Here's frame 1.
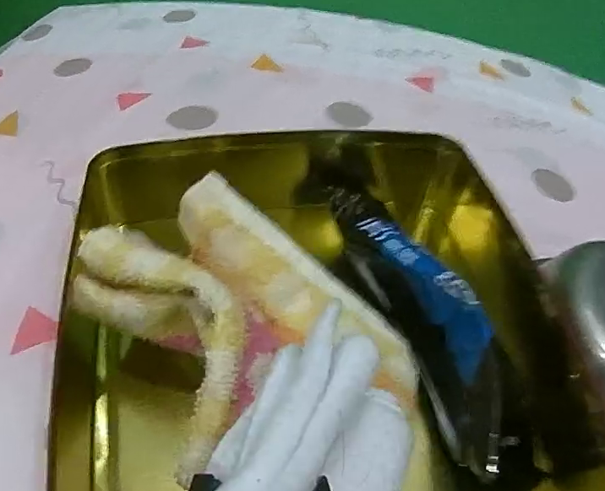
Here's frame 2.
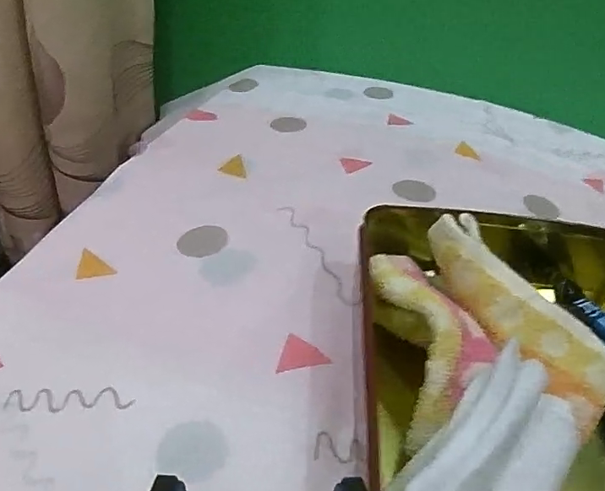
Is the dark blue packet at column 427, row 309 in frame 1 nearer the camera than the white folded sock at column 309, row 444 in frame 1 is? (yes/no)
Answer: no
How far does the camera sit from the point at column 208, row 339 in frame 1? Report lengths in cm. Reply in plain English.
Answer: Looks like 14.7 cm.
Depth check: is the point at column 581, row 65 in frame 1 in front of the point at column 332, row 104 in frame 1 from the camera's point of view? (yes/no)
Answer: no
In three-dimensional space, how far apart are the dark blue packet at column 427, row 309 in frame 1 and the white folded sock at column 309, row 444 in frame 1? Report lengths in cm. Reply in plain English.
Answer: Just about 10.6 cm.
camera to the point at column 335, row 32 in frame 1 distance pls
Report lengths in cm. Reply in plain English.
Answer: It's about 44.4 cm away.
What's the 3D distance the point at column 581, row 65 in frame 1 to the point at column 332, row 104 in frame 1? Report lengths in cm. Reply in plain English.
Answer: Close to 31.1 cm.
